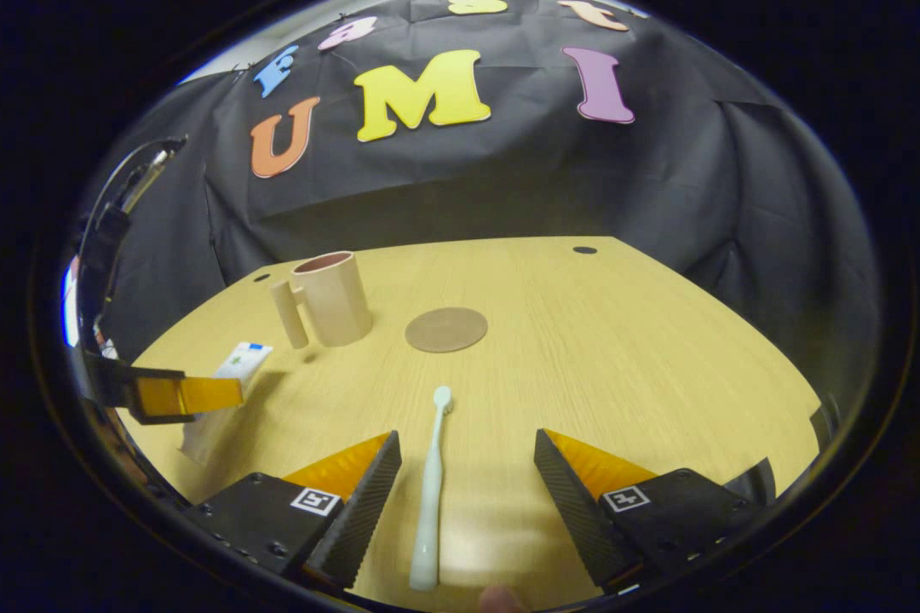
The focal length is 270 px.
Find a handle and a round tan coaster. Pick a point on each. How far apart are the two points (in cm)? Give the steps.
Handle: at (290, 296), depth ≈ 21.7 cm
Round tan coaster: at (445, 330), depth ≈ 29.1 cm
Offset across the image ≈ 14.8 cm
Depth offset = 29.1 - 21.7 = 7.4 cm
Total distance = sqrt(offset across the image^2 + depth offset^2) = sqrt(14.8^2 + 7.4^2) = 16.5 cm
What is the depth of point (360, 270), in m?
0.527
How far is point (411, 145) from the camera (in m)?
0.517
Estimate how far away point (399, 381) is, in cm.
22.3
